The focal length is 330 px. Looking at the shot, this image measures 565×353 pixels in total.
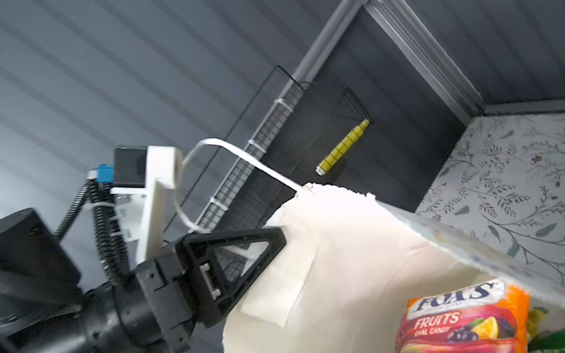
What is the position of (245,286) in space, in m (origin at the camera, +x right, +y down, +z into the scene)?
(-0.030, 0.083, 0.259)

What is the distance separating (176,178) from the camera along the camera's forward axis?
0.846ft

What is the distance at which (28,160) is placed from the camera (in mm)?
527

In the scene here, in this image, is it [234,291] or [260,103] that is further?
[260,103]

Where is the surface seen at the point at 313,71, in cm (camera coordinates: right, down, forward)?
(6.0, -18.6, 63.5)

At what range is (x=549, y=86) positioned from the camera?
23.68 inches

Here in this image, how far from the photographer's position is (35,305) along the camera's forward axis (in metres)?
0.219

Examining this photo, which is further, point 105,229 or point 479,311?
point 105,229

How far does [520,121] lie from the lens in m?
0.625

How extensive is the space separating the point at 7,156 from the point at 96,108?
0.478 feet

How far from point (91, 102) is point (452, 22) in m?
0.657

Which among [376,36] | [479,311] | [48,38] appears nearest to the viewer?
[479,311]

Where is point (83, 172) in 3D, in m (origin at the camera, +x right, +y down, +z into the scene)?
(-0.329, -0.004, 0.553)

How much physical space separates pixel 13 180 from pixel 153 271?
0.457 metres

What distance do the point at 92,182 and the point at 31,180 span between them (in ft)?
1.210

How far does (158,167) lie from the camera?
25.2cm

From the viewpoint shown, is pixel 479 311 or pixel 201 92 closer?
pixel 479 311

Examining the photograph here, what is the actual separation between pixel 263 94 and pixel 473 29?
403 millimetres

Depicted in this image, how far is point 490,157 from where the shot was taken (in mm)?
637

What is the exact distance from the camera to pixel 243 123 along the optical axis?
2.036 feet

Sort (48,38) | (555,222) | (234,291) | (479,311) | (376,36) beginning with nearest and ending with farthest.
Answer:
(479,311)
(234,291)
(555,222)
(48,38)
(376,36)

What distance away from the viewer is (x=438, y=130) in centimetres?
76.3

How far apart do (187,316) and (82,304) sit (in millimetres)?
86
